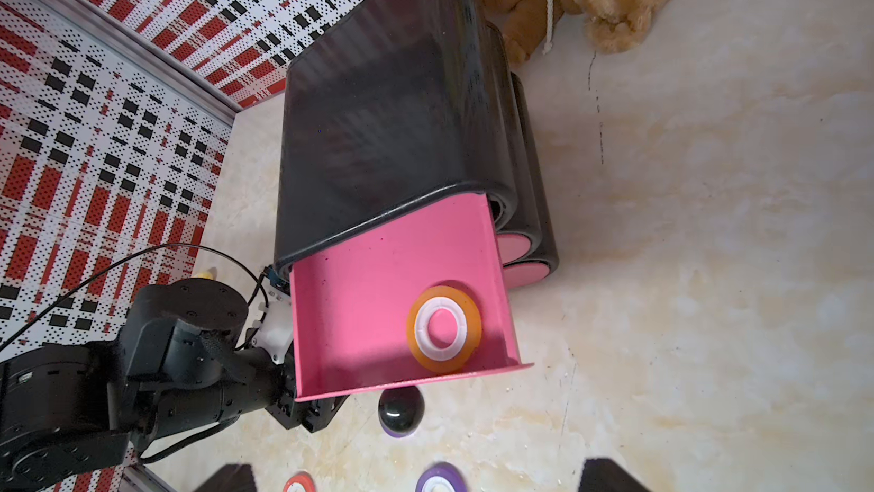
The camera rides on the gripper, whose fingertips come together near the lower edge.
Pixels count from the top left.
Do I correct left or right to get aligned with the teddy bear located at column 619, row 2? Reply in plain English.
To line up with the teddy bear located at column 619, row 2, the gripper must shift right.
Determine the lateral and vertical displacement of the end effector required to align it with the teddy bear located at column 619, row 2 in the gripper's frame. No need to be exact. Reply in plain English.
To center the teddy bear located at column 619, row 2 on the tool axis, the gripper moves 19 cm to the right and 16 cm up.
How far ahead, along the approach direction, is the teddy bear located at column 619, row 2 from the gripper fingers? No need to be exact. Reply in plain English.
Projected onto the approach axis, the distance from the fingertips to the teddy bear located at column 619, row 2 comes to 34 cm.
